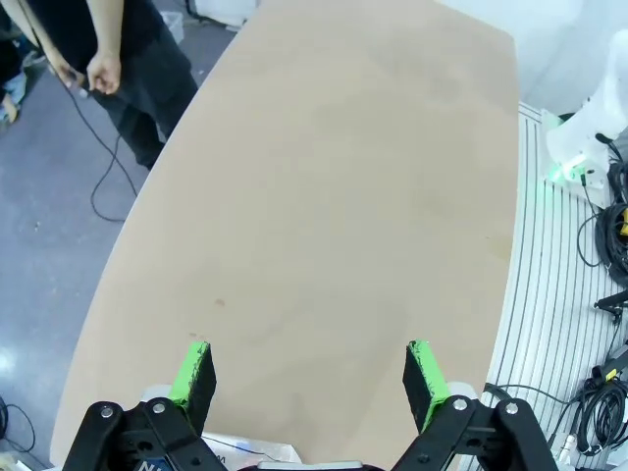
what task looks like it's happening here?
no clear task, gripper's just over an empty table
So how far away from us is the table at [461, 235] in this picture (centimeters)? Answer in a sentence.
The camera is 52.7 cm from the table at [461, 235].
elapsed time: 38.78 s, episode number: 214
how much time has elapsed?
38.78 seconds have elapsed.
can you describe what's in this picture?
a black gripper with green-tipped fingers is open over a mostly bare tan tabletop, with a person standing off to the left and a white device and black cables on a ridged metal surface to the right.
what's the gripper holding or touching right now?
nothing, it's open and empty
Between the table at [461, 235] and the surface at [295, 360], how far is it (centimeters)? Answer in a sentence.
They're about 31.4 cm apart.
